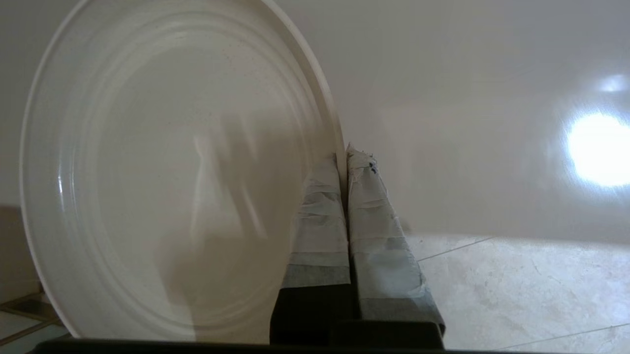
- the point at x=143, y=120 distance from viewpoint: 19 cm
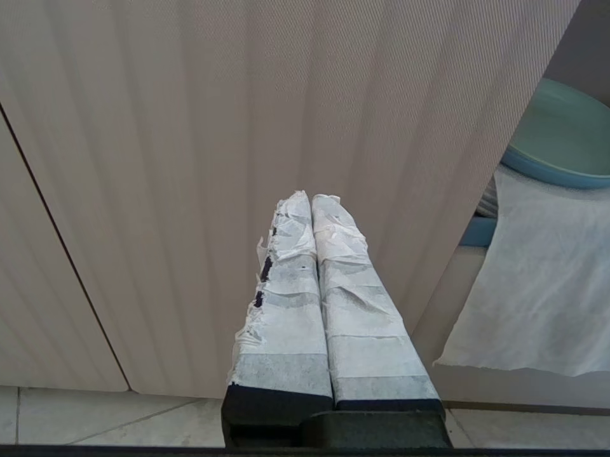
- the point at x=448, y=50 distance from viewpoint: 29 cm
